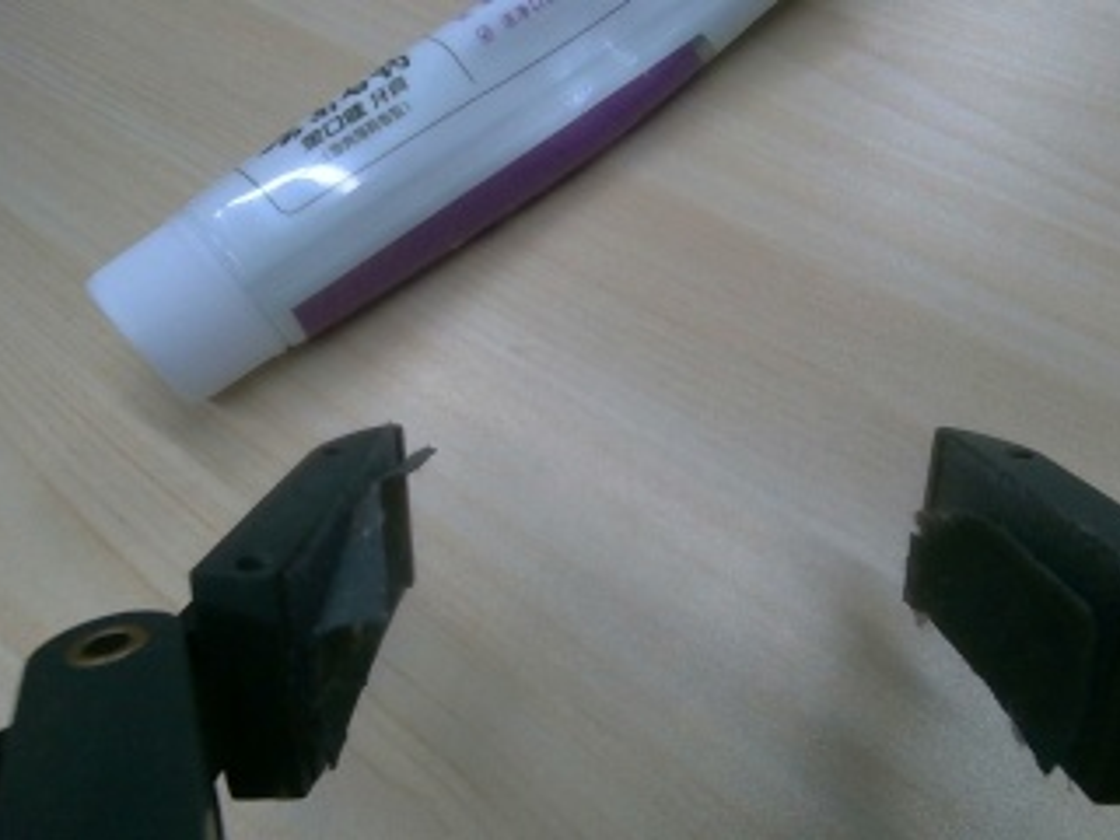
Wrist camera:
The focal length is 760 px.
Input: How long does the white cap measure from end to end?
[A] 0.047 meters [B] 0.081 meters [C] 0.027 meters
Output: C
Input: how wide is the white cap, more than 0.04 meters?
[A] No [B] Yes
Output: A
Input: Range to the white cap?
[A] 0.124 meters [B] 0.068 meters
Output: A
Input: How far away from the viewer does the soft toothpaste tube sit?
[A] 0.141 meters [B] 0.216 meters [C] 0.092 meters
Output: A
